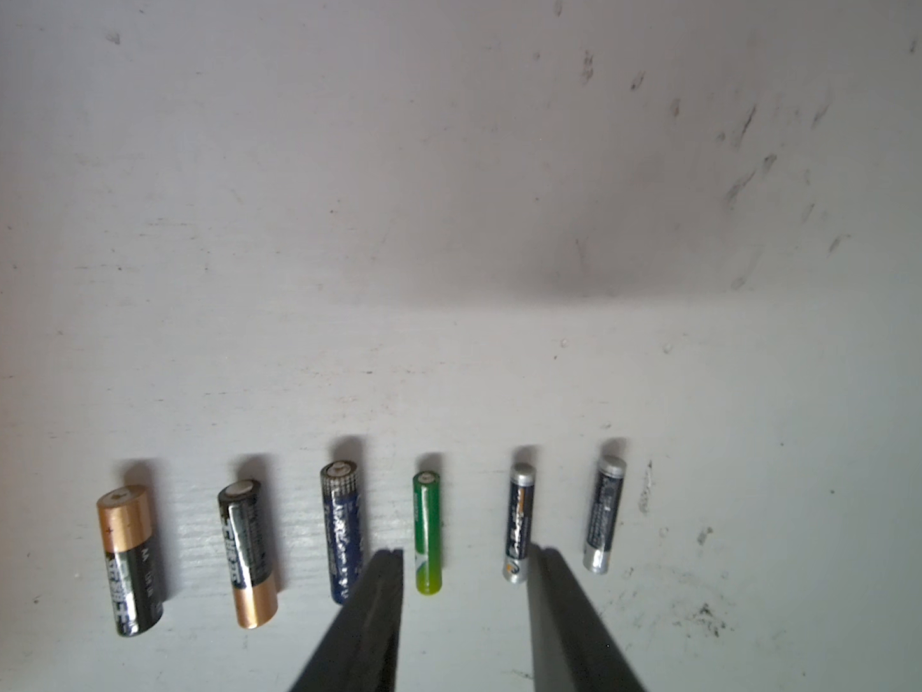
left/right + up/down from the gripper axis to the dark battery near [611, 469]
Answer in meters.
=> Aligning the claw with the dark battery near [611, 469] in the gripper's own frame takes 0.056 m to the right and 0.028 m down.
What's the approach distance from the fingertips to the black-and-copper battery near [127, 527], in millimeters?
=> 39 mm in the pointing direction.
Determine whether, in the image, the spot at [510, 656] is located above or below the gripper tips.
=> In the image, the spot at [510, 656] is below the gripper tips.
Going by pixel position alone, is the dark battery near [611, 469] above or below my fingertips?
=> In the photo, the dark battery near [611, 469] is above the fingertips.
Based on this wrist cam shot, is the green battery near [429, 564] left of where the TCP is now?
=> Yes.
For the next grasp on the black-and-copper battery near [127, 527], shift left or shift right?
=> Left.
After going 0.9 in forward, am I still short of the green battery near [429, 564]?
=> Yes.
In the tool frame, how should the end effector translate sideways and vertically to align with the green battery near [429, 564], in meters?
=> The alignment correction needed for the green battery near [429, 564] in gripper coordinates is 0.012 m to the left and 0.058 m down.
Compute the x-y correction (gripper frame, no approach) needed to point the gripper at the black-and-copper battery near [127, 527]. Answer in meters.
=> It's 0.115 m to the left and 0.035 m down in the gripper's frame.
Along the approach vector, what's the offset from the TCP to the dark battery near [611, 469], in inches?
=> 2.3 in from the fingertips.
